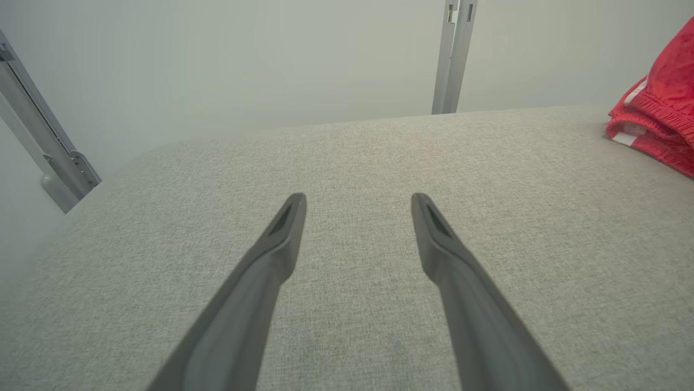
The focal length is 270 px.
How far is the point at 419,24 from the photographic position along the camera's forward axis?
590mm

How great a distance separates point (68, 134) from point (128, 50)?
303 mm

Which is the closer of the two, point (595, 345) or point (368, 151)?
point (595, 345)

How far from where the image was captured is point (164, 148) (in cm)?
39.5

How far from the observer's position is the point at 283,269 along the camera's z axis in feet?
0.270

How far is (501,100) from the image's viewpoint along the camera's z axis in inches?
28.26

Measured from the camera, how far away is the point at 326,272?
18.5cm

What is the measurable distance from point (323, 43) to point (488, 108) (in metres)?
0.477

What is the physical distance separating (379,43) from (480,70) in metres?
0.274

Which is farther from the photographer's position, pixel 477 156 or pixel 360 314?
pixel 477 156

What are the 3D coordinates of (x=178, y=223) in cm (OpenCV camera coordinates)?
(-15.2, 3.2, 23.7)

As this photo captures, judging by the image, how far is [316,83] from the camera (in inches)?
25.36

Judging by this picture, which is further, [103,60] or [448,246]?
[103,60]

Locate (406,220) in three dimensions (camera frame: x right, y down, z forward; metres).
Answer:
(0.050, 0.027, 0.219)

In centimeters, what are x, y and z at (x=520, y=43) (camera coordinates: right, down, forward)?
(43.1, -35.5, 63.3)

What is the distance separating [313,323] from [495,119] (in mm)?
375

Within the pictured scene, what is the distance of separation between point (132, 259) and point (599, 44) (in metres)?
1.029

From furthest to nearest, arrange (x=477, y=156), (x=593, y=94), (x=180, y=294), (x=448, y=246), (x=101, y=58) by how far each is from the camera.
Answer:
(x=593, y=94), (x=101, y=58), (x=477, y=156), (x=180, y=294), (x=448, y=246)

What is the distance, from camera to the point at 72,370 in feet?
0.480

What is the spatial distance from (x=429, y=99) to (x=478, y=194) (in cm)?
52.5

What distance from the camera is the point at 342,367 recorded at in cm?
14.2

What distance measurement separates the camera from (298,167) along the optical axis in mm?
295

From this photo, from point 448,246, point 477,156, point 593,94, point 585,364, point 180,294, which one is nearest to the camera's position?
point 448,246
